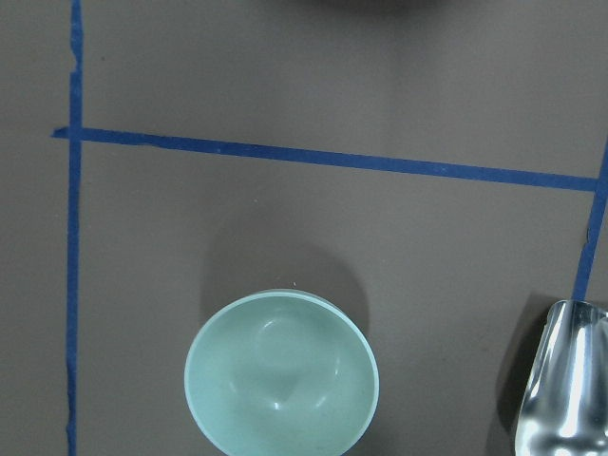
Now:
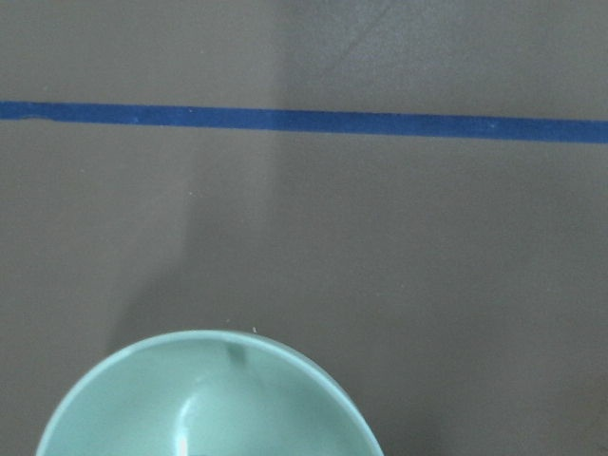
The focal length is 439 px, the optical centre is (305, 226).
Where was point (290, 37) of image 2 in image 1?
[322, 103]
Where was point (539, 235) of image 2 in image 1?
[464, 234]
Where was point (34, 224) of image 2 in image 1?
[150, 215]
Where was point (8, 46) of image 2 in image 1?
[124, 92]
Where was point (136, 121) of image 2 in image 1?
[218, 151]
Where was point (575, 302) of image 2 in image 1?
[480, 272]
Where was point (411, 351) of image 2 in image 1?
[386, 296]
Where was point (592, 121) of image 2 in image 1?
[501, 169]
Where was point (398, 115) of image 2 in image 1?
[388, 158]
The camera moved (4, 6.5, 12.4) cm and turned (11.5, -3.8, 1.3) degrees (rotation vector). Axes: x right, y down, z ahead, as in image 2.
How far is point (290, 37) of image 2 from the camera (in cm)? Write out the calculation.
Match in image 1: (322, 103)
Lens distortion: small
With the camera's turn undone = (322, 103) rotated by (-11.5, 3.8, -1.3) degrees = (349, 193)
Disparity in y = 193 - 37 = 156 px
Pixels from centre = 193 - 226 = -33 px
Depth = (focal length * move down - pixels from centre * move ahead) / disparity = (439 * 6.5 - (-33) * 12.4) / 156 = (2853.5 - (-409.2)) / 156 = 3262.7 / 156 = 20.9 cm
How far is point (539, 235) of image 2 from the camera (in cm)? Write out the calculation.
Match in image 1: (464, 234)
Lens distortion: small
With the camera's turn undone = (464, 234) rotated by (-11.5, 3.8, -1.3) degrees = (503, 321)
Disparity in y = 321 - 235 = 86 px
Pixels from centre = 321 - 226 = 95 px
Depth = (focal length * move down - pixels from centre * move ahead) / disparity = (439 * 6.5 - 95 * 12.4) / 86 = (2853.5 - 1178) / 86 = 1675.5 / 86 = 19.5 cm
